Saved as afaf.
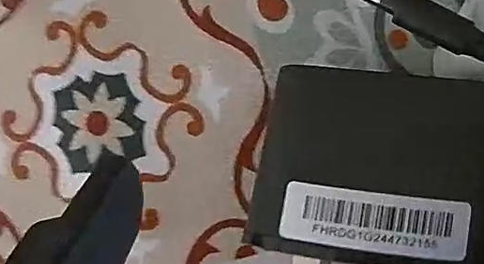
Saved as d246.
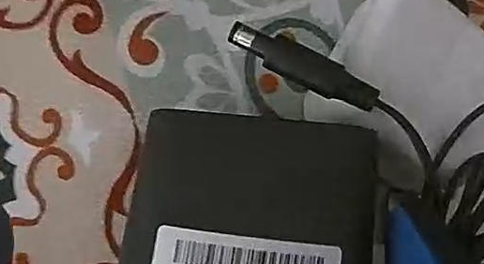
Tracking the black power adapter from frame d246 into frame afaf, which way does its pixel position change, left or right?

right

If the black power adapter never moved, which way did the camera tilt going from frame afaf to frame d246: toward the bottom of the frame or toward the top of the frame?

toward the top of the frame

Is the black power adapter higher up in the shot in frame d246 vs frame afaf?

no

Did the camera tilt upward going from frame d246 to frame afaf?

no

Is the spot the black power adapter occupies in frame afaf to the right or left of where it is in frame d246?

right

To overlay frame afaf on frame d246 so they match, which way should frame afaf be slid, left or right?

left

